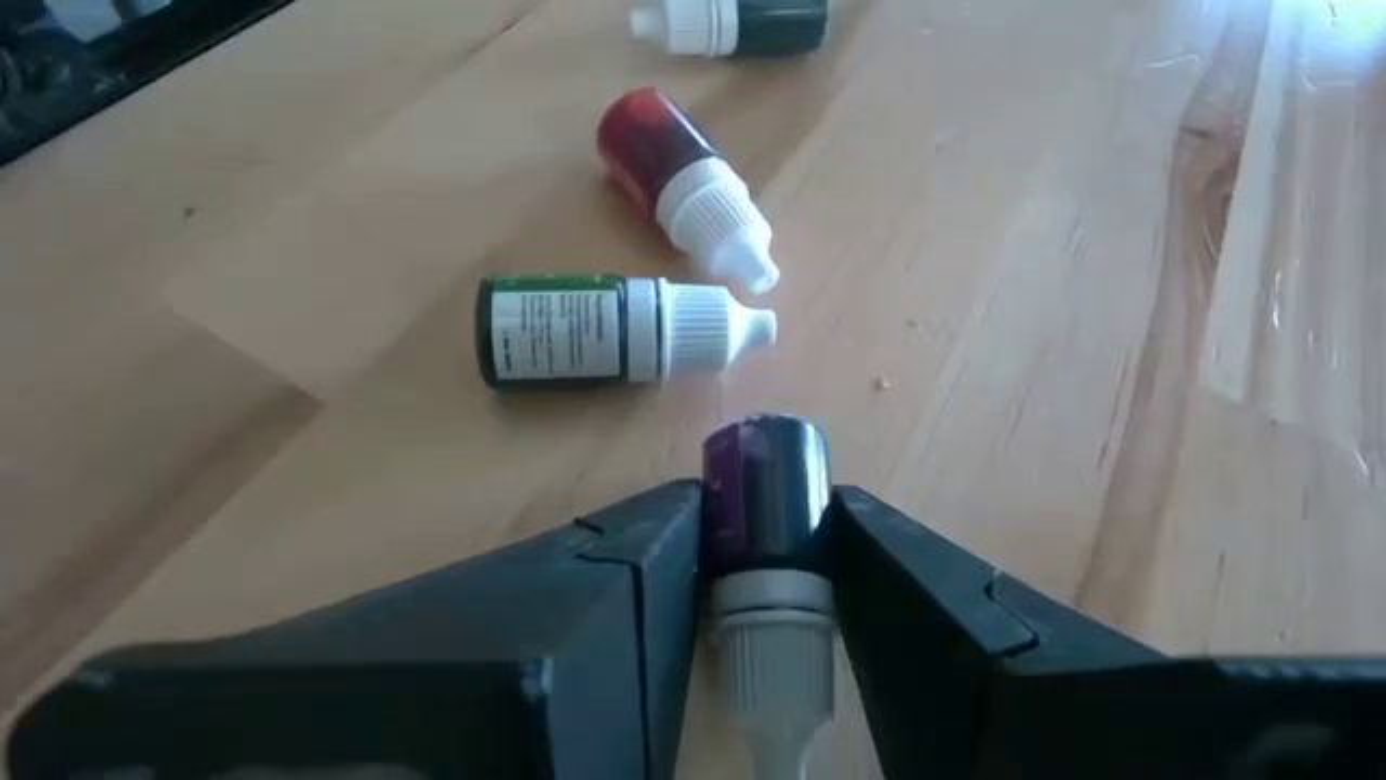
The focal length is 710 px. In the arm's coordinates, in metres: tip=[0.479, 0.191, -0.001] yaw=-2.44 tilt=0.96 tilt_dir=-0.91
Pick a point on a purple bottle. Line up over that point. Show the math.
Purple bottle: pixel (763, 482)
Where the gripper would land: (774, 509)
Offset right in the picture ≈ -0.003 m
Offset up in the picture ≈ -0.002 m
Picture right, in the arm's axes = (cos(yaw), sin(yaw)) = (cos(-2.44), sin(-2.44)) = (-0.764, -0.645)
Picture up, in the arm's axes = (-sin(yaw), cos(yaw)) = (0.645, -0.764)
Move = offset right × picture right + offset up × picture up = -0.003 × (-0.764, -0.645) + (-0.002) × (0.645, -0.764) = (0.001, 0.003) m
New position = tip + move = (0.479, 0.191) + (0.001, 0.003) = (0.480, 0.194) m
Length of the move = √(0.001² + 0.003²) = 0.003 m
Lined up to begin with (within 0.02 m)? 0.003 < 0.02, so yes
